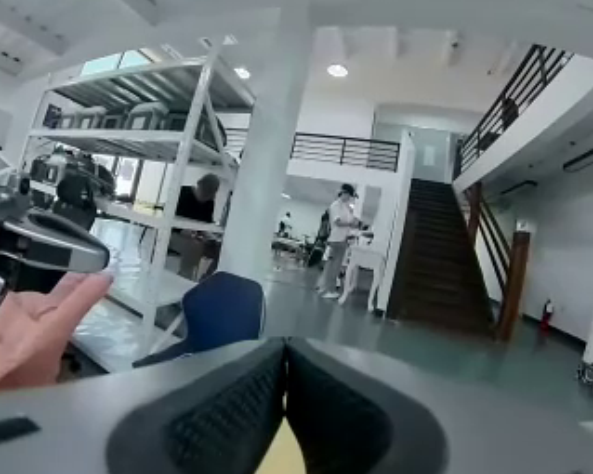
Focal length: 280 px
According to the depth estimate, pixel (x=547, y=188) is 382 centimeters from the camera.
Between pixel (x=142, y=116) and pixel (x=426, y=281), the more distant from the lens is pixel (x=426, y=281).
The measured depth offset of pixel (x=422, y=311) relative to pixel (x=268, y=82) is 176 centimeters.
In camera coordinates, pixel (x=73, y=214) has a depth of 127 centimeters.
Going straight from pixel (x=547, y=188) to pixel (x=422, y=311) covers 320 centimeters.
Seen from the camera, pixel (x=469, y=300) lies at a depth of 344 centimeters.
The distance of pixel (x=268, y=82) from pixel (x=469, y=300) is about 361 centimeters.
